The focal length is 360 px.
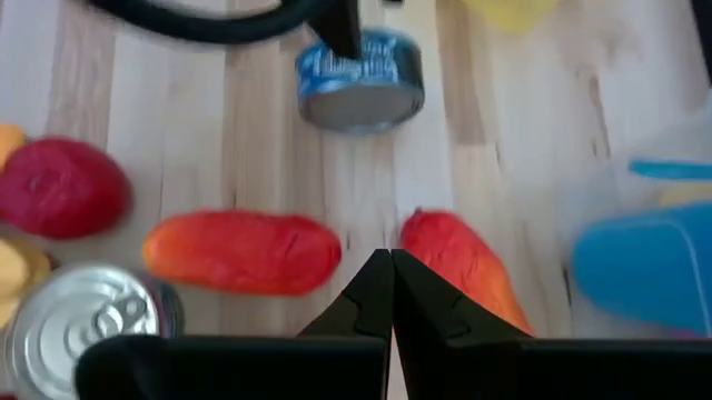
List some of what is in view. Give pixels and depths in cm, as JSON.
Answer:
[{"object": "orange-red pepper", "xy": [239, 252], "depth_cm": 21.2}, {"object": "red pepper", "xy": [456, 258], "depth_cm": 21.8}]

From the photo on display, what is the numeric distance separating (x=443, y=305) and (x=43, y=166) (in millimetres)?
256

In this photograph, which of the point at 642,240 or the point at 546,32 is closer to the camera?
the point at 642,240

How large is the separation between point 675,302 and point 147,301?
291 mm

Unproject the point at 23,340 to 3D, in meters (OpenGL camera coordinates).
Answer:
(-0.193, -0.080, -0.208)

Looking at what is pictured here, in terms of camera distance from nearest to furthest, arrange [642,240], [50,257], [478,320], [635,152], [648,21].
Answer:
1. [478,320]
2. [642,240]
3. [50,257]
4. [635,152]
5. [648,21]

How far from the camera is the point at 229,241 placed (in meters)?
0.213

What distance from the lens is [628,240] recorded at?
21.7 centimetres

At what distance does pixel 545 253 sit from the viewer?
27.2 centimetres

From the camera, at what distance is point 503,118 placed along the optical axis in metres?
0.291

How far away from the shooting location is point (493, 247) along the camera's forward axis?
27.1 cm

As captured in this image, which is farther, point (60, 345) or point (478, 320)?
point (60, 345)

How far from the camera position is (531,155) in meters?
0.286

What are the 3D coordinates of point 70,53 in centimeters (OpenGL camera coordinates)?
(-22.8, 11.8, -28.5)

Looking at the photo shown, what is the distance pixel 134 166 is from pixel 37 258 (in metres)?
0.084

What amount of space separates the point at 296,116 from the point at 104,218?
0.150m

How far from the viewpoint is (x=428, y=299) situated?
72 mm

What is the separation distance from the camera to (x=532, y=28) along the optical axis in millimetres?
307
